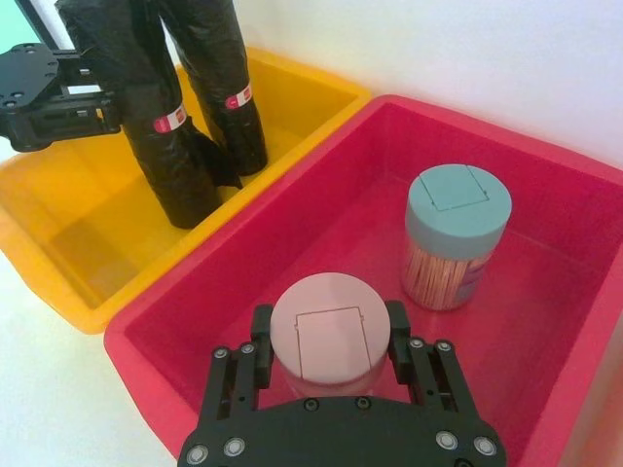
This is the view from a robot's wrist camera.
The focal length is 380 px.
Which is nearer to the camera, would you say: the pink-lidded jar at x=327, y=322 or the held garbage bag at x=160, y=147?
The pink-lidded jar.
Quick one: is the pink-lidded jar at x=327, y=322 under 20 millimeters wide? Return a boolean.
False
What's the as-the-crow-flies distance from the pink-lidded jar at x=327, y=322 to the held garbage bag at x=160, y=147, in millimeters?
160 millimeters.
